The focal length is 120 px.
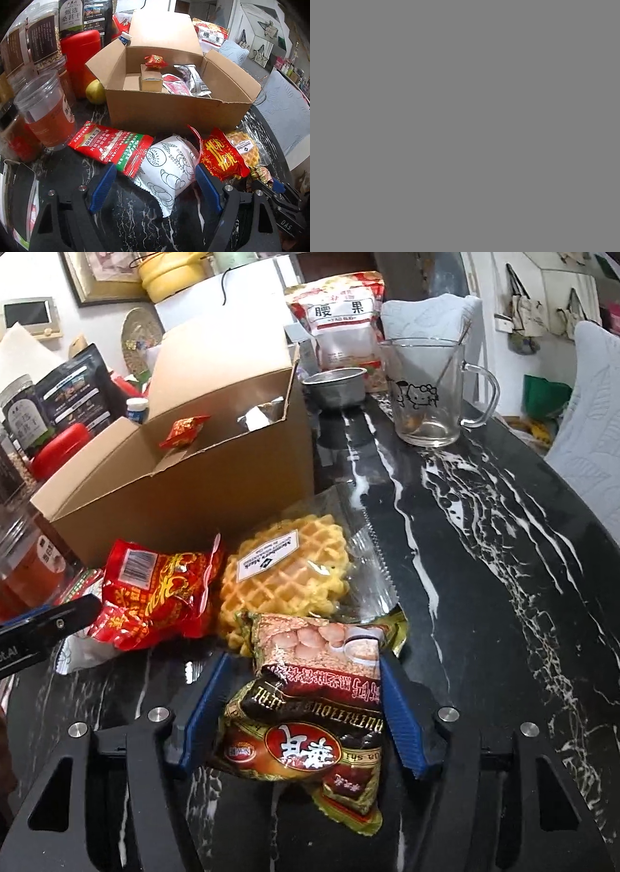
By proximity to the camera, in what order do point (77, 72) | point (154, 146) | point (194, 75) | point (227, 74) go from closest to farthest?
point (154, 146) → point (77, 72) → point (227, 74) → point (194, 75)

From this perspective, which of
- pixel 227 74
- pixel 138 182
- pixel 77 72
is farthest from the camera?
pixel 227 74

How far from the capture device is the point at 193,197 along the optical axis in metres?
0.14

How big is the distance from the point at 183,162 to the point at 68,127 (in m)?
0.17

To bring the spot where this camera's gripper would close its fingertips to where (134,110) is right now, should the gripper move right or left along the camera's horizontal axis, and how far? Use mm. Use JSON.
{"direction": "left", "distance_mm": 25}

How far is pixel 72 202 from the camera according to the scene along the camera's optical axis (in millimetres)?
51

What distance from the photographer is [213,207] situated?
6.4cm

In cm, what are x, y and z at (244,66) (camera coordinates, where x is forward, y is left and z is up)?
(44.8, -50.7, 36.2)

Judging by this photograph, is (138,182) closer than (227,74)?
Yes

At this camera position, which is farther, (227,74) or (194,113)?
(227,74)

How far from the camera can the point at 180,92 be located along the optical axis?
0.26 m

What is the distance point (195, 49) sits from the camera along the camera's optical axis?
287 millimetres

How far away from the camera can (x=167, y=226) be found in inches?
4.35

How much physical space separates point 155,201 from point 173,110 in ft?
0.38

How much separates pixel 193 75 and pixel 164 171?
0.26m

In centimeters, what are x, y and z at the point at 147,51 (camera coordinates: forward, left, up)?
(27.4, 2.0, 22.0)

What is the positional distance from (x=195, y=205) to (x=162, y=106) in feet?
0.45

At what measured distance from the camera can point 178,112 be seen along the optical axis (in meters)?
0.15

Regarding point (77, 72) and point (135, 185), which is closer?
point (135, 185)

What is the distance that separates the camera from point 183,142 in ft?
0.47

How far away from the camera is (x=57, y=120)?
0.12 metres

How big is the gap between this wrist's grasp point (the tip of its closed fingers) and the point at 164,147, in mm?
20

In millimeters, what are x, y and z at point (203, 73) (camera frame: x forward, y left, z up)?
(313, -149, 178)

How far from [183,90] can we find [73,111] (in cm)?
25.4

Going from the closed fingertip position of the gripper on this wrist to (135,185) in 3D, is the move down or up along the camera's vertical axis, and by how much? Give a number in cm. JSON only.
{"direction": "down", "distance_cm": 3.5}

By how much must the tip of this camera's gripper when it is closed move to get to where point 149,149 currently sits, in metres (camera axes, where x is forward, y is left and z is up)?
(0.007, 0.006, 0.013)

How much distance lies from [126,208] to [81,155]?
102mm
